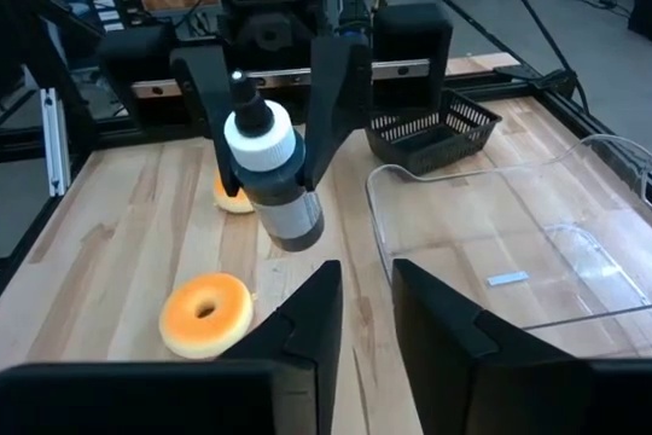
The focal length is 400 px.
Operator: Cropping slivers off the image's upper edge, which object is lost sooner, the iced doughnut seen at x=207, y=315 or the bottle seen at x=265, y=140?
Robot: The bottle
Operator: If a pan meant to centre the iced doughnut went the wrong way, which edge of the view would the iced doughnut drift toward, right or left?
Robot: Left
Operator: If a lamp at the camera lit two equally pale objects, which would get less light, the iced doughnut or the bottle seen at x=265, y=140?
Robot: The iced doughnut
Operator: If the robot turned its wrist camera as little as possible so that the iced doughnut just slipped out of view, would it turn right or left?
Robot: Right
